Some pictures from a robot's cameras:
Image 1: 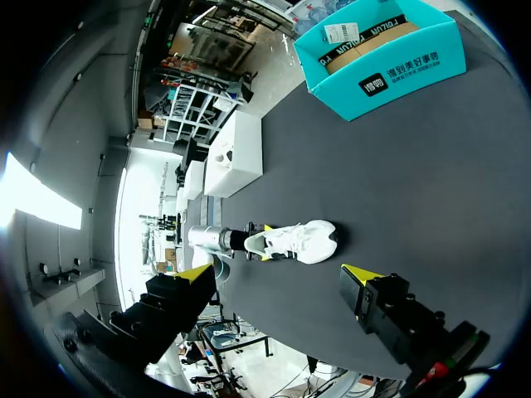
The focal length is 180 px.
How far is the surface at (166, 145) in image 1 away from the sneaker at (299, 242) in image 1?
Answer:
Around 532.8 cm, point to point.
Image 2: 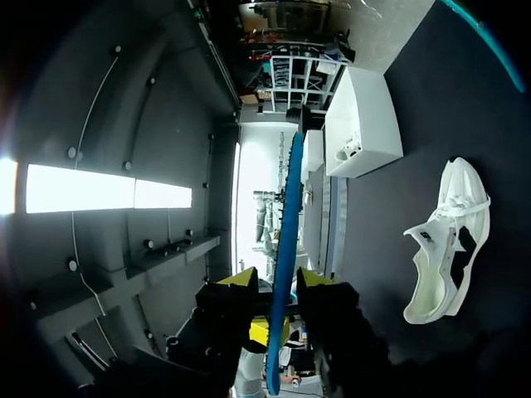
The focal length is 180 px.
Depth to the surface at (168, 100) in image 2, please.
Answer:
243.8 cm.
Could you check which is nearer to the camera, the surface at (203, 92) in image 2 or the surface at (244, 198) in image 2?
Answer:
The surface at (203, 92) in image 2 is closest.
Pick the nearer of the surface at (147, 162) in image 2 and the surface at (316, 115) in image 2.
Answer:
The surface at (147, 162) in image 2 is closest.
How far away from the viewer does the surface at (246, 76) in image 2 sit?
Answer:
The surface at (246, 76) in image 2 sits about 268.7 cm away.
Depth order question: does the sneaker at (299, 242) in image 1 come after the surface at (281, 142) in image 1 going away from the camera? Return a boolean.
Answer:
False
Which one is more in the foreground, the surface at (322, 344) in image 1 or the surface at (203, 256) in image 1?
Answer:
The nearer one is the surface at (322, 344) in image 1.
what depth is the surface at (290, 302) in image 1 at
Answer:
Roughly 50.1 cm.
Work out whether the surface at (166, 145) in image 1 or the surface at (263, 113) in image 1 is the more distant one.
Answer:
The surface at (166, 145) in image 1 is the more distant one.
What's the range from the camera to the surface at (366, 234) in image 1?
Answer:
It's 34.9 cm away.
